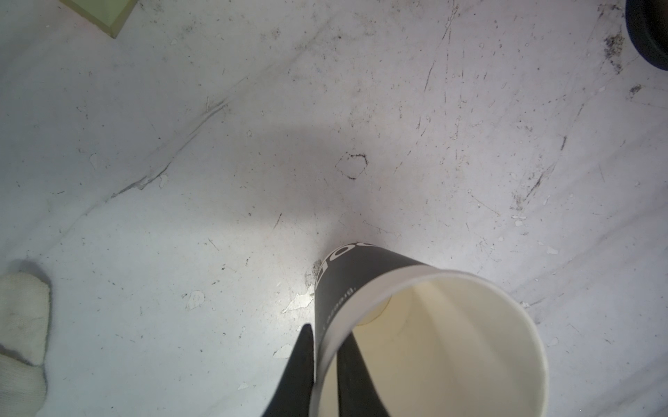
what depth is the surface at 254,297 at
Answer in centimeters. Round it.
It's 19 centimeters away.

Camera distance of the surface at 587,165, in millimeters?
Looks like 186 millimeters.

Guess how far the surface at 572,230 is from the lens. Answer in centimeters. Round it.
The camera is 19 centimeters from the surface at 572,230.

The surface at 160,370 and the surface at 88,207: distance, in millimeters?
It's about 139 millimeters.

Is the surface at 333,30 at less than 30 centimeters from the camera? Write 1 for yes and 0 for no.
1

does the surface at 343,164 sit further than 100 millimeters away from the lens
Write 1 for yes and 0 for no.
1

